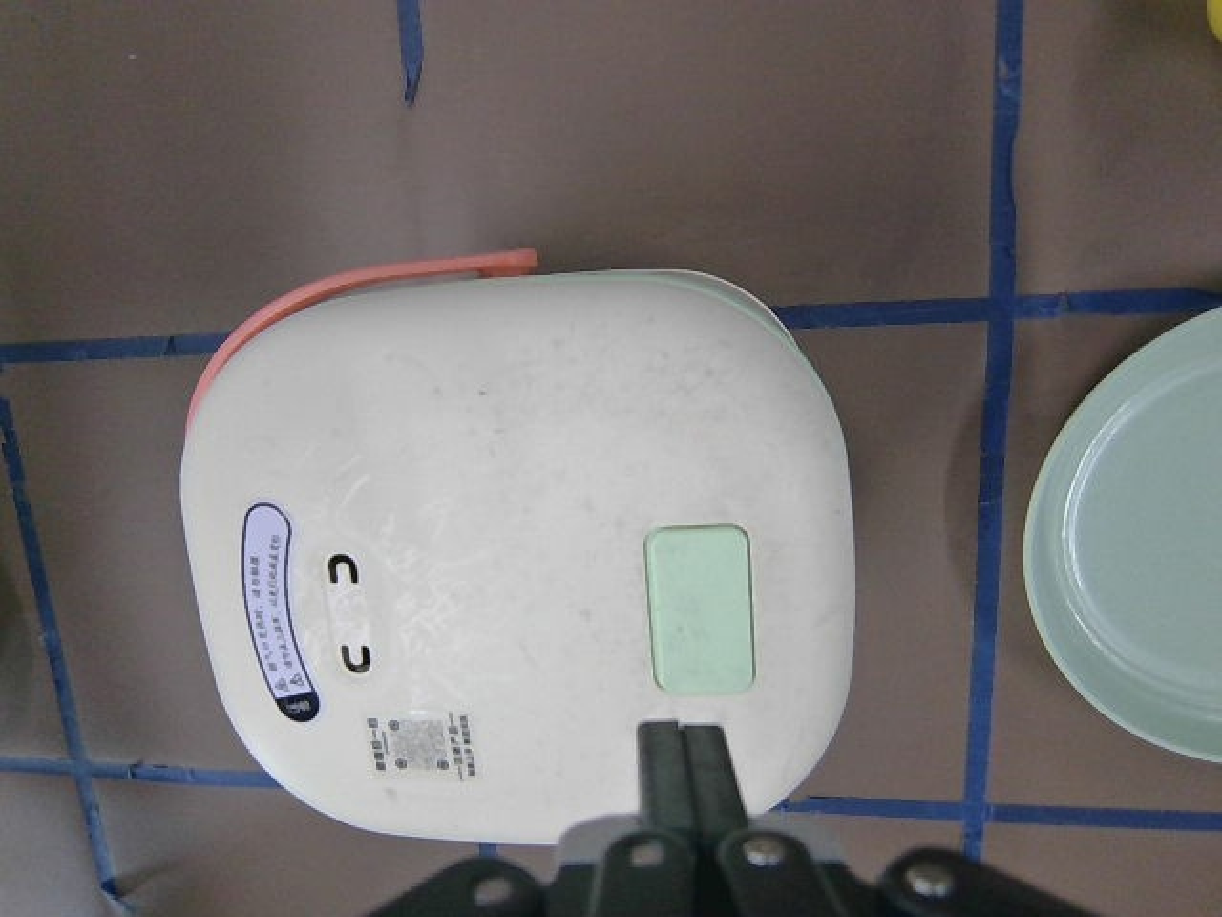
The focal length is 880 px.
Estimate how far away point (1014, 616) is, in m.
0.397
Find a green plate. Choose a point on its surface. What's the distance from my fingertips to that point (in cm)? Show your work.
Where the fingertips would meet: at (682, 784), depth ≈ 16.0 cm
Green plate: at (1121, 545), depth ≈ 37.2 cm
Ahead = object depth - fingertip depth = 37.2 - 16.0 = 21.2 cm
Right of the fingertips ≈ 20.0 cm
Down from the fingertips ≈ -2.1 cm
Distance = √(ahead² + right² + down²) = √(21.2² + 20.0² + (-2.1)²) = 29.2 cm
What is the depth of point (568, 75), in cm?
37.1
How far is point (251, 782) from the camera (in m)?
0.484
